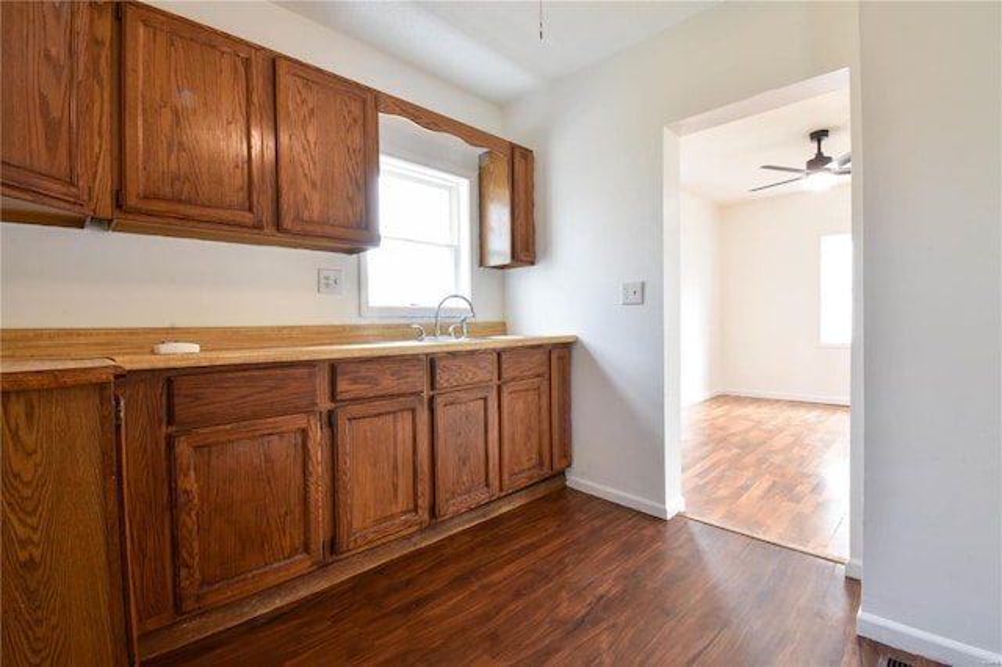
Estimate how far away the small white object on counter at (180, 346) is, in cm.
162.2
